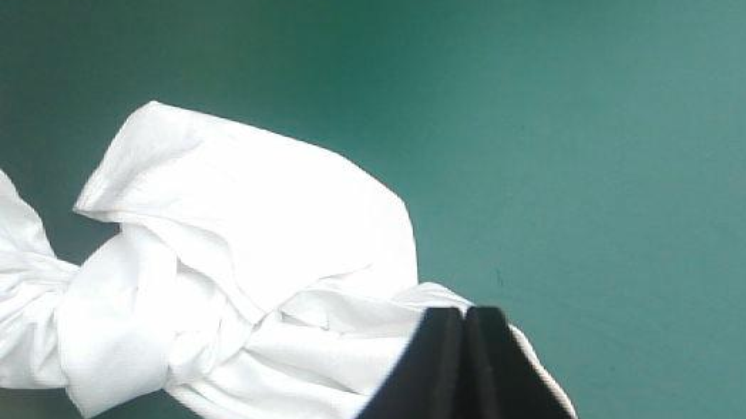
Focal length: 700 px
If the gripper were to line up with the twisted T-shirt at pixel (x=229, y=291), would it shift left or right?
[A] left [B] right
[A]

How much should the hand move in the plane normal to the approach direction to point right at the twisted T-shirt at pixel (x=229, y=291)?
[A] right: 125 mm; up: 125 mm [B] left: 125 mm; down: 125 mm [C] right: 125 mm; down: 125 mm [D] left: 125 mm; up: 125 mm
[B]

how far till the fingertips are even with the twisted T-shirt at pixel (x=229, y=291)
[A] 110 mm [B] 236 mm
[B]

